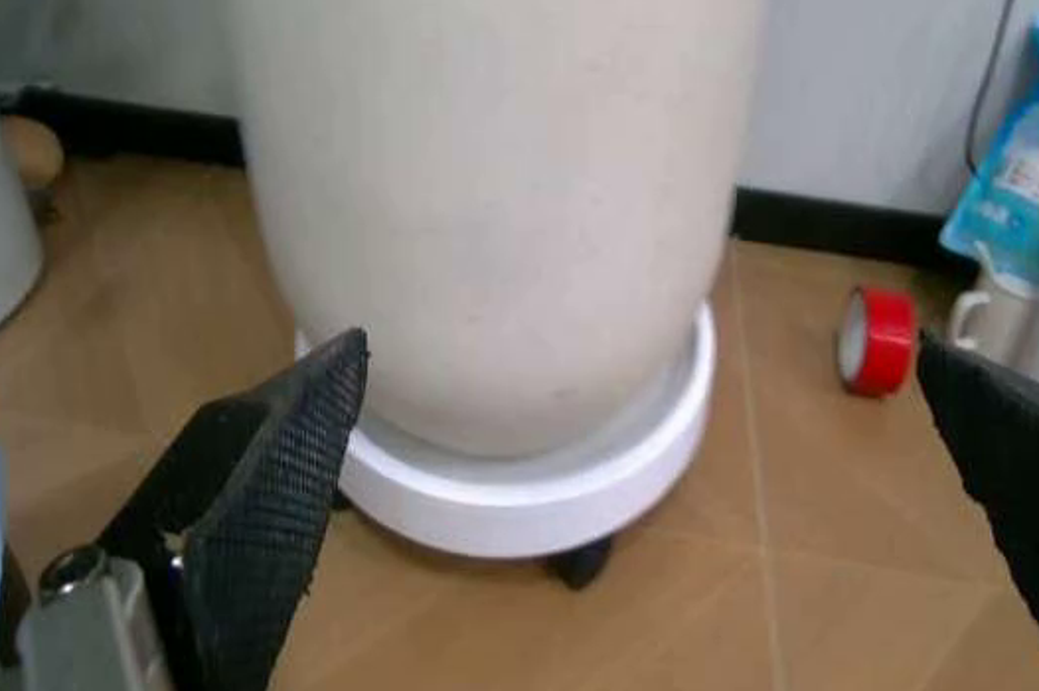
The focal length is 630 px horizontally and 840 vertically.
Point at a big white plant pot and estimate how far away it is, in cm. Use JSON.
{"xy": [490, 158], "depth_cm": 34.9}
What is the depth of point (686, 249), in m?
0.423
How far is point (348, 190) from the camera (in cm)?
38.3
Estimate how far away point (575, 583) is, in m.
0.546
